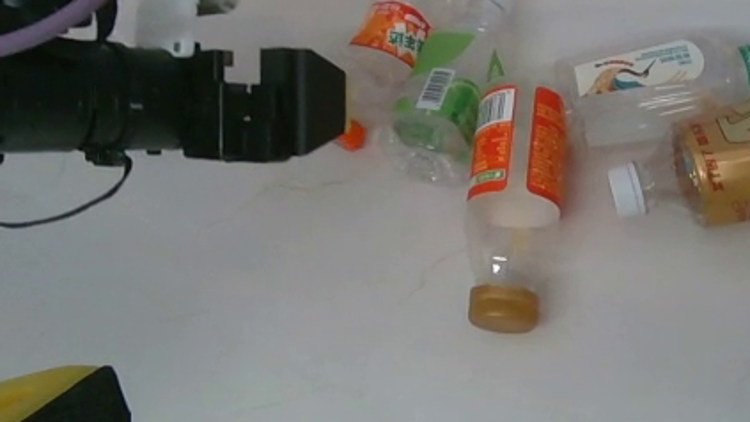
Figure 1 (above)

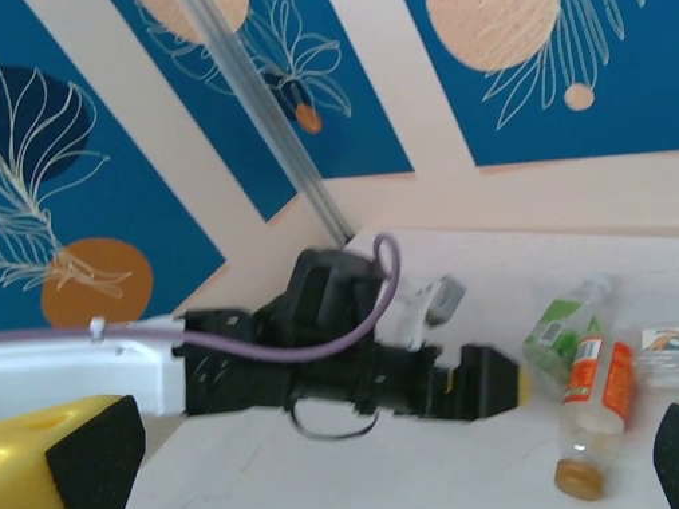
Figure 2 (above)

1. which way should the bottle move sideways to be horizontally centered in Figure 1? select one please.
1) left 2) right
1
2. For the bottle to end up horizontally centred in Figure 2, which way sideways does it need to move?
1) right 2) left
2
